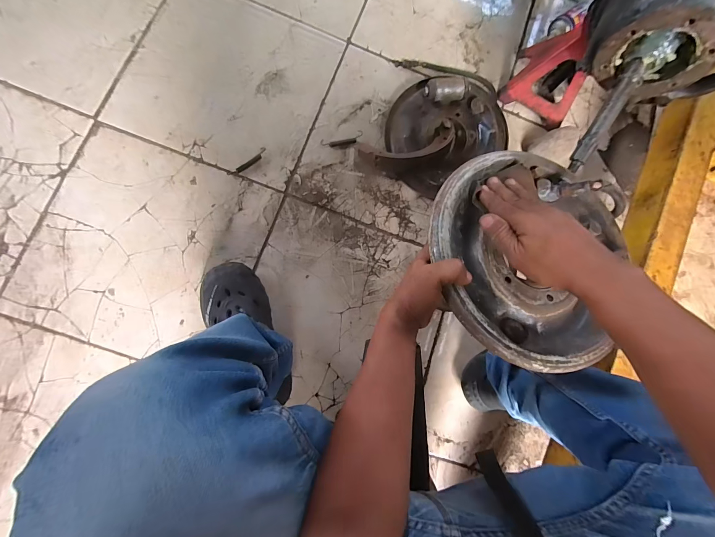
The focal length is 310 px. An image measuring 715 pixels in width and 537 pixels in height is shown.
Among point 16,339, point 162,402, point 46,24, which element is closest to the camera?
point 162,402

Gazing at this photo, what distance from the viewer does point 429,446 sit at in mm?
619

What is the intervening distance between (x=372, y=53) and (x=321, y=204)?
0.387 m

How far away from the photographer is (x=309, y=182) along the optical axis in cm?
66.2

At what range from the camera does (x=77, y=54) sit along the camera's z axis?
0.609 metres

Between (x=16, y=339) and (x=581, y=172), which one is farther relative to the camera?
(x=581, y=172)

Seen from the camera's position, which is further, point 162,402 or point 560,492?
point 560,492

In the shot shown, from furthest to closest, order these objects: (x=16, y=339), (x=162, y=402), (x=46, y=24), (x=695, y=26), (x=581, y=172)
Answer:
(x=581, y=172) → (x=46, y=24) → (x=16, y=339) → (x=695, y=26) → (x=162, y=402)

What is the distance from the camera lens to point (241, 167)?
2.097ft

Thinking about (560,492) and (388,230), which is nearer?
(560,492)

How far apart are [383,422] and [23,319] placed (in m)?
0.680

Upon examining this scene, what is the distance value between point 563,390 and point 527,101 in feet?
2.136

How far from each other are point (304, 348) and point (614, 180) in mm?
865

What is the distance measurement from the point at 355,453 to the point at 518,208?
30.1 cm

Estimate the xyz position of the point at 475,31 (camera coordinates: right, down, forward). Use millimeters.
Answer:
(294, -587, 760)

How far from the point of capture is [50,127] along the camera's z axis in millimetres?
586

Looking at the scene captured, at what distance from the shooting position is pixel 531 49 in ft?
2.420

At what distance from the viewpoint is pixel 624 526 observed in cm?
27.6

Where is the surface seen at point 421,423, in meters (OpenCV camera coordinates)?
(0.101, 0.246, 0.488)

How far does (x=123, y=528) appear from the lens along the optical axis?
13.4cm

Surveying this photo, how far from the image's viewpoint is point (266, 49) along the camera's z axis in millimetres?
681

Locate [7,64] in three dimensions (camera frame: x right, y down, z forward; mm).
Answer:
(-665, -388, 581)

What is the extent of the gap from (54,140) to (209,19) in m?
0.407
